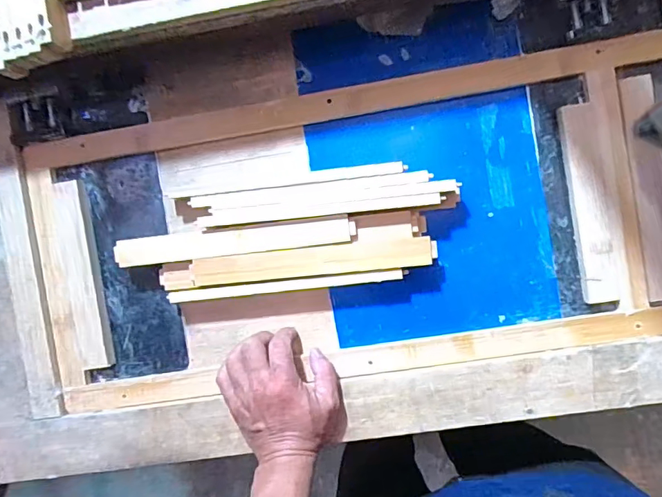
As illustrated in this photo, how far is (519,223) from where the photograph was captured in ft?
1.593

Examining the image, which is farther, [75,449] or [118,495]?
[118,495]

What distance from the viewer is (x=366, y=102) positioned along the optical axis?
499 mm

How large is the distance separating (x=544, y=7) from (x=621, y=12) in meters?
0.077

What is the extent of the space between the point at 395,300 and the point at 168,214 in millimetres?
268

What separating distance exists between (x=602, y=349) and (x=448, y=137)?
266 millimetres

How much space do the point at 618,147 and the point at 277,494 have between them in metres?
0.460

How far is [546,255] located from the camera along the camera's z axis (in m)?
0.482

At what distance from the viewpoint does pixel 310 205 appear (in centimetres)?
48.7

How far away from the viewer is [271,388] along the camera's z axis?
0.459 metres

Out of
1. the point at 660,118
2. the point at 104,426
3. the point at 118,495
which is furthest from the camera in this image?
the point at 118,495

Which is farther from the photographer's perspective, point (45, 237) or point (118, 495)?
point (118, 495)

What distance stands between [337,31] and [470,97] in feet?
0.508

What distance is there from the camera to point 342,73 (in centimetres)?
49.9

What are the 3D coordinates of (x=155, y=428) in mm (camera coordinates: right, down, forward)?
(-189, 194, 518)

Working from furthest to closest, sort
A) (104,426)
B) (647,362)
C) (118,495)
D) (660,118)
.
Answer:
(118,495), (104,426), (647,362), (660,118)

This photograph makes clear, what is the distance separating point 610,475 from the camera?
0.520m

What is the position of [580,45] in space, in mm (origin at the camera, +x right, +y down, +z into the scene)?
(251, -204, 462)

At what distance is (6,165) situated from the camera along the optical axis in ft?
1.735

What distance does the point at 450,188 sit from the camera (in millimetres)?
458

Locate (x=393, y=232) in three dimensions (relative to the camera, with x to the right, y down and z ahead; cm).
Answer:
(6.5, -1.6, 47.9)

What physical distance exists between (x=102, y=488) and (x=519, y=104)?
1.522 m
